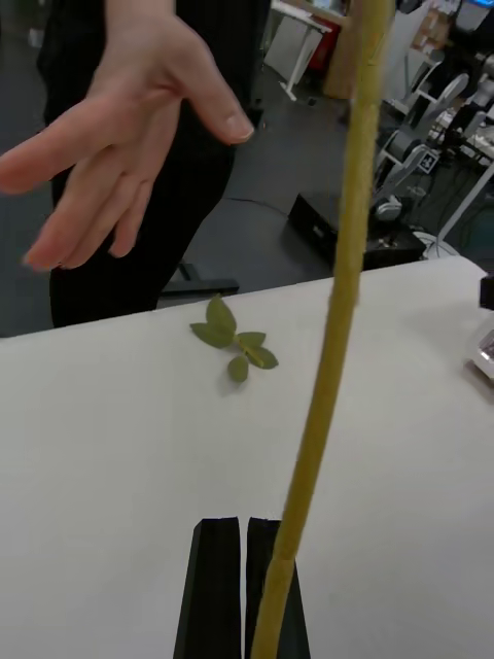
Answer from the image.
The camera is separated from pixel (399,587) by 382 millimetres.
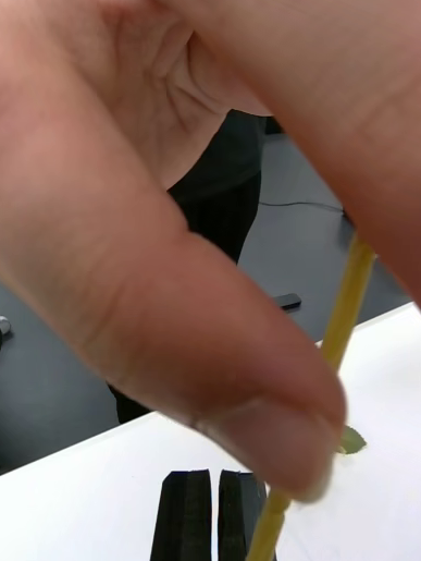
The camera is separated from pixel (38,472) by 401 millimetres.
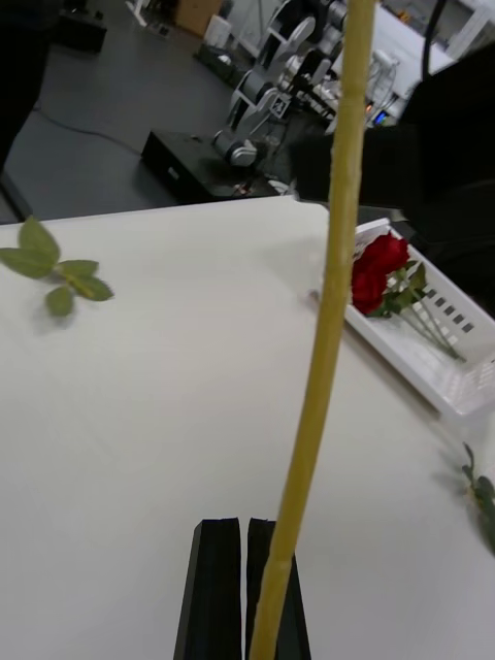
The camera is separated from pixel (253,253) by 709 millimetres.
